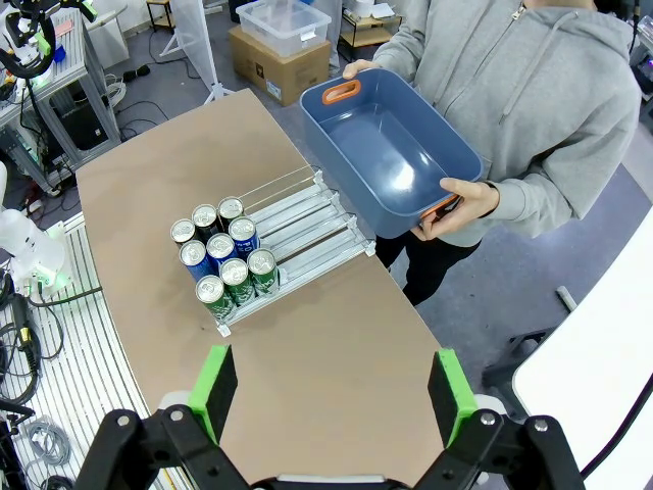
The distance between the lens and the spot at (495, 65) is 0.503 m.
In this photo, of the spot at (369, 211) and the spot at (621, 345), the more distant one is the spot at (621, 345).
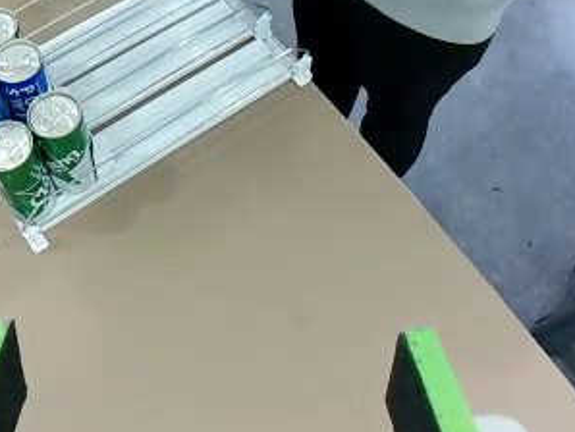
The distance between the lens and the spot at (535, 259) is 1.765 m.
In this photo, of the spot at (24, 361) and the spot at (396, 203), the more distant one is the spot at (396, 203).
